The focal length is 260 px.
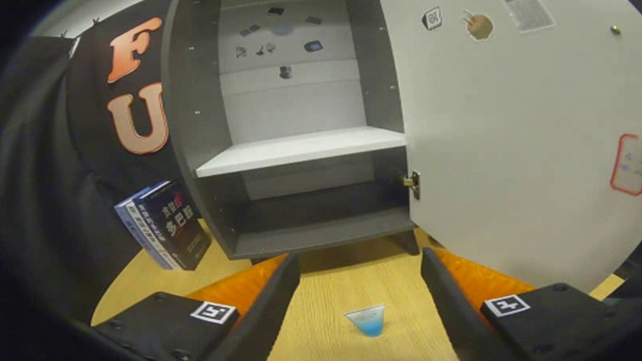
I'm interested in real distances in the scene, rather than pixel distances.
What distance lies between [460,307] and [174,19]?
513 mm

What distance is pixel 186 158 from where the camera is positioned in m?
0.382

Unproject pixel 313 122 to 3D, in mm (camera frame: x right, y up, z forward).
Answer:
(-23, 187, 720)

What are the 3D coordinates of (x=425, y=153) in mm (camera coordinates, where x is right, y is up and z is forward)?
(165, 49, 386)

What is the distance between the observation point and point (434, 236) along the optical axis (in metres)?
0.425

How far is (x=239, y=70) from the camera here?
2.077 ft

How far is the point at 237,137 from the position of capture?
0.701 meters

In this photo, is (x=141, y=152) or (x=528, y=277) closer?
(x=528, y=277)

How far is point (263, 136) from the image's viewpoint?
2.336 feet

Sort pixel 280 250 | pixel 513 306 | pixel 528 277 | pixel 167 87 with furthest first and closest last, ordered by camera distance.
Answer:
pixel 280 250 > pixel 167 87 > pixel 528 277 > pixel 513 306

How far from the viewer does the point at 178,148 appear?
367mm

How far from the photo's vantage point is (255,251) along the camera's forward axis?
49.5 cm

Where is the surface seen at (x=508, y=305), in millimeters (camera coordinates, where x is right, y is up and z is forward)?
(61, -51, 62)

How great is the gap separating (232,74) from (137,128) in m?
0.448

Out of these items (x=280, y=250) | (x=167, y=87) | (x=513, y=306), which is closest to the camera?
(x=513, y=306)

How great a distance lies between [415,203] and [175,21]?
1.898 feet

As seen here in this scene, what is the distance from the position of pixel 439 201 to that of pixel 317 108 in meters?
0.467

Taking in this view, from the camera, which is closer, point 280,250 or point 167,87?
point 167,87

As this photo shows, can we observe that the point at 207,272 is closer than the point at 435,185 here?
No

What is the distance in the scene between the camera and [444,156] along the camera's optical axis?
0.342m

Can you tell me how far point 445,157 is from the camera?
34.0 cm

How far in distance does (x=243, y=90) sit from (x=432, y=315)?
737mm

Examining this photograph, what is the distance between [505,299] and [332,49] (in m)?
0.749
